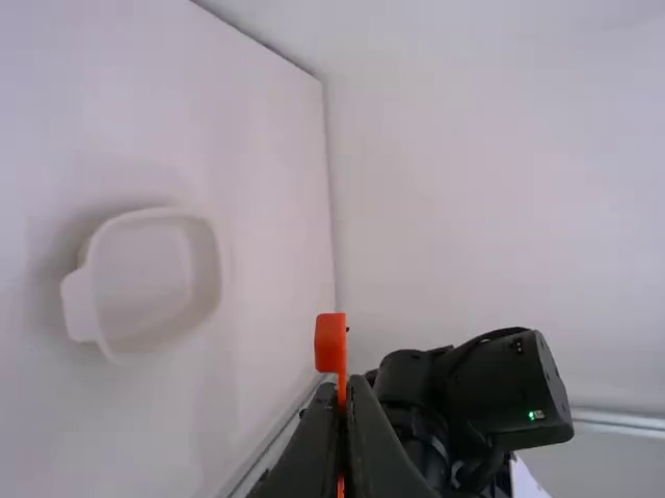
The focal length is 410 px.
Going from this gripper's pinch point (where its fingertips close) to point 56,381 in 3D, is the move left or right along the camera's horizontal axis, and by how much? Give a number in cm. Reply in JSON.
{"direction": "left", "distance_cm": 24.9}

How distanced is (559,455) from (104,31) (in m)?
1.119

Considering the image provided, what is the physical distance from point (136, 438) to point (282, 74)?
647 mm

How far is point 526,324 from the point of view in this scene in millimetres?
905

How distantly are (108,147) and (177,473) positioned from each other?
0.388 m

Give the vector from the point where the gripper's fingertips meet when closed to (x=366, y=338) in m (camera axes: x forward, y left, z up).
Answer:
(0.943, -0.063, -0.185)

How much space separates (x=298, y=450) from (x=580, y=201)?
931mm

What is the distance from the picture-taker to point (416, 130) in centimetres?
91.8

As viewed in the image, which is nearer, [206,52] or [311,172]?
[206,52]

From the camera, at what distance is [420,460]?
0.232m

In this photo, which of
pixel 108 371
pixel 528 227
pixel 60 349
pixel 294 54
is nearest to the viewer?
pixel 60 349

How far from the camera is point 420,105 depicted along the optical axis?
0.905 meters

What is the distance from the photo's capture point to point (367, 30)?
2.301 ft

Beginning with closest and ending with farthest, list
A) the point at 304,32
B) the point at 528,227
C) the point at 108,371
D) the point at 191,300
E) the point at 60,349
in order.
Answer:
the point at 60,349 → the point at 108,371 → the point at 191,300 → the point at 304,32 → the point at 528,227

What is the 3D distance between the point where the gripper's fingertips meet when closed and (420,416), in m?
0.176

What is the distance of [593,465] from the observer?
34.91 inches

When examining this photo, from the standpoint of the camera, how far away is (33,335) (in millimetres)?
333

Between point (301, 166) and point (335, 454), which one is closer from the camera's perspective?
point (335, 454)

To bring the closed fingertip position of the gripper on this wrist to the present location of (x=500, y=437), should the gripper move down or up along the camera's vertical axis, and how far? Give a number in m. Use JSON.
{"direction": "down", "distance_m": 0.080}

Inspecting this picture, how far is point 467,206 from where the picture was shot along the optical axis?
91.0 cm

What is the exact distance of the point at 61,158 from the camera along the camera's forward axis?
1.172 feet

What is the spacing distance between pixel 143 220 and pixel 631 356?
96.0cm

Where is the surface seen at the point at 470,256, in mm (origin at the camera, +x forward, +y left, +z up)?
(927, -294, -9)

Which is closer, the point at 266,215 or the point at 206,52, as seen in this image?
the point at 206,52

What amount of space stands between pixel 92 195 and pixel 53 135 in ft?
0.200

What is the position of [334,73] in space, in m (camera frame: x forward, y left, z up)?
(0.918, 0.017, 0.409)

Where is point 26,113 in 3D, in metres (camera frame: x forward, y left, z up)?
(0.329, 0.258, 0.114)
